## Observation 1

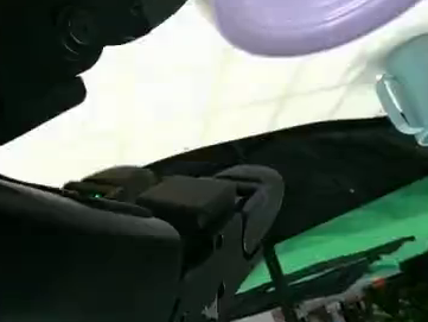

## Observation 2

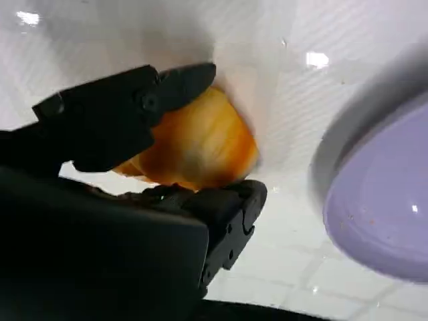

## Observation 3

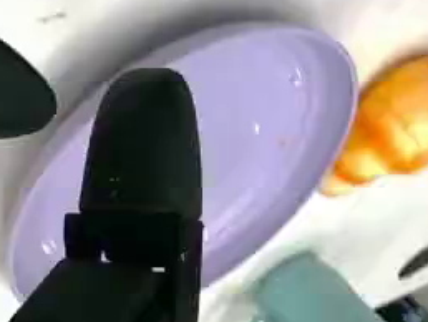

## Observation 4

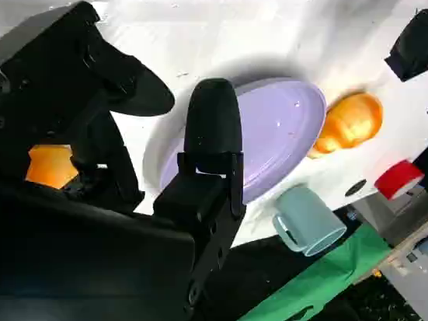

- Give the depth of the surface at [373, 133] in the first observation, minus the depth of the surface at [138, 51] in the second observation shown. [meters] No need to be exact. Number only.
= 0.85
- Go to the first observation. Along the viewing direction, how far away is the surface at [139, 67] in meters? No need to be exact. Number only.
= 0.37
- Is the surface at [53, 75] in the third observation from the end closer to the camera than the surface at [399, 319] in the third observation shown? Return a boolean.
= true
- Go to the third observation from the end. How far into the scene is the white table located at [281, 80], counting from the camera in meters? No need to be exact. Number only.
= 0.14
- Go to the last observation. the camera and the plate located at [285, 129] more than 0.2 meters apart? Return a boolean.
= true
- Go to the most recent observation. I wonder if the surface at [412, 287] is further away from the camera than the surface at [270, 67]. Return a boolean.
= true
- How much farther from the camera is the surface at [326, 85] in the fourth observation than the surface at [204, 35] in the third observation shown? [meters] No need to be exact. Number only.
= 0.08
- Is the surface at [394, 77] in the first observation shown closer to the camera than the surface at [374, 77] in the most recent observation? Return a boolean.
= false
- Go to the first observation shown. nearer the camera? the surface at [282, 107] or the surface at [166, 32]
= surface at [166, 32]
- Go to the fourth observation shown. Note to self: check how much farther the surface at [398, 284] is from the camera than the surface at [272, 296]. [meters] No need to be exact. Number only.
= 1.62
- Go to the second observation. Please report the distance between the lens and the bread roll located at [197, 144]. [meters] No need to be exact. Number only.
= 0.13
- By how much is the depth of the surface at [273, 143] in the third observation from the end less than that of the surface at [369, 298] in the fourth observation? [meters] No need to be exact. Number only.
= 3.71
